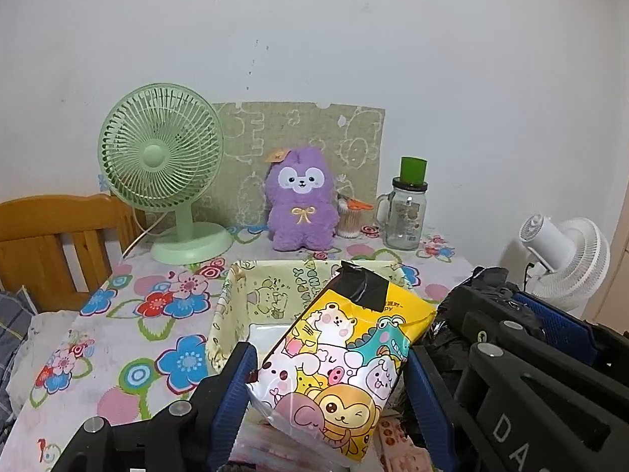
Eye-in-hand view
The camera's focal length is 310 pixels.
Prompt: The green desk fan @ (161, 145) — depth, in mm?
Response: approximately 383 mm

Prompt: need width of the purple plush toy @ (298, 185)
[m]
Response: approximately 0.123 m

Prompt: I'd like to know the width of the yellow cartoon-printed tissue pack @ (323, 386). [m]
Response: approximately 0.045 m

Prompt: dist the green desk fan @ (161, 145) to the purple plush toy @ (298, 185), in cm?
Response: approximately 27.3 cm

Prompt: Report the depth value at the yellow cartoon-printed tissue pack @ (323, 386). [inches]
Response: approximately 4.0 in

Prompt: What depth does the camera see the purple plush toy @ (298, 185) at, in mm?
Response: approximately 579 mm

